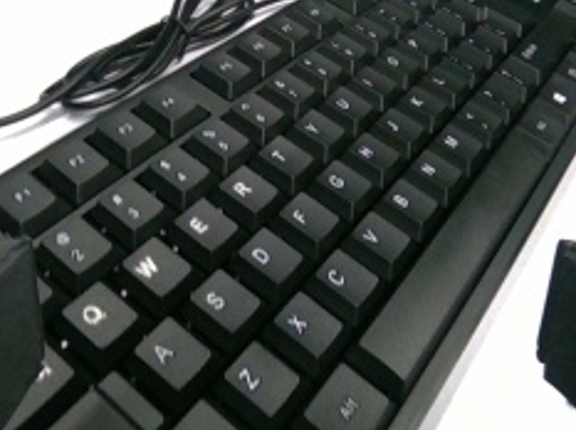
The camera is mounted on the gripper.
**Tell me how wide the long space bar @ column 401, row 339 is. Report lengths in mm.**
16 mm

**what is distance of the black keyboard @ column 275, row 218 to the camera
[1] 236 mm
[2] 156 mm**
2

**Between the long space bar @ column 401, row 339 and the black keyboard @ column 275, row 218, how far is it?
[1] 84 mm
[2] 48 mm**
2

